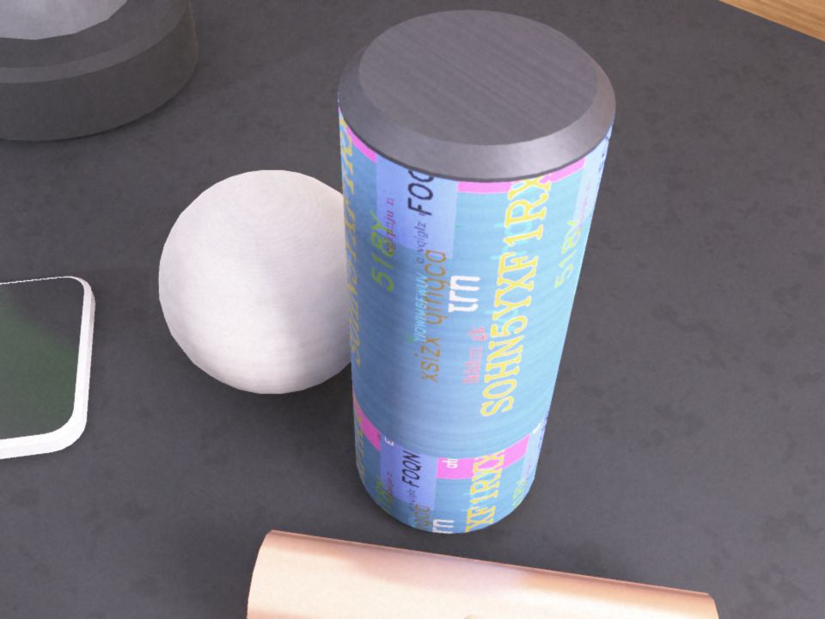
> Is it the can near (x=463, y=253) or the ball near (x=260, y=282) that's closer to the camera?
can
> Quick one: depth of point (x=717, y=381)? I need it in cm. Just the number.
29.2
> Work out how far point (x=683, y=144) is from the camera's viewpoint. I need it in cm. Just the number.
37.5
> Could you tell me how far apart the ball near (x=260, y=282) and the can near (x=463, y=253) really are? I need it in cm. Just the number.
8.5
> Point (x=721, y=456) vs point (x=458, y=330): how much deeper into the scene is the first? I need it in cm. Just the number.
8.8
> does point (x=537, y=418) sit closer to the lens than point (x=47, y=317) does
yes
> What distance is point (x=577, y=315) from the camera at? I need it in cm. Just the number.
30.9
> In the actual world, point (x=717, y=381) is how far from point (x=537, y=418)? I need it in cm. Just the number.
9.6
